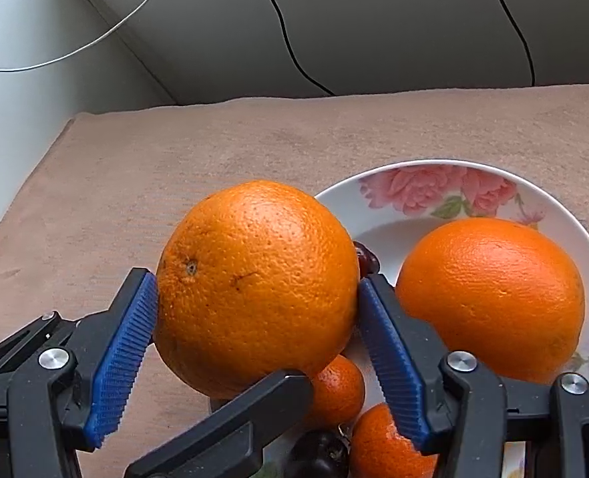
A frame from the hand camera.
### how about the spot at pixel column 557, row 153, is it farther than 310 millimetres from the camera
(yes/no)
no

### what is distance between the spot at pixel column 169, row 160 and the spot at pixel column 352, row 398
246 millimetres

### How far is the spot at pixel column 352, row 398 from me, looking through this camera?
154 millimetres

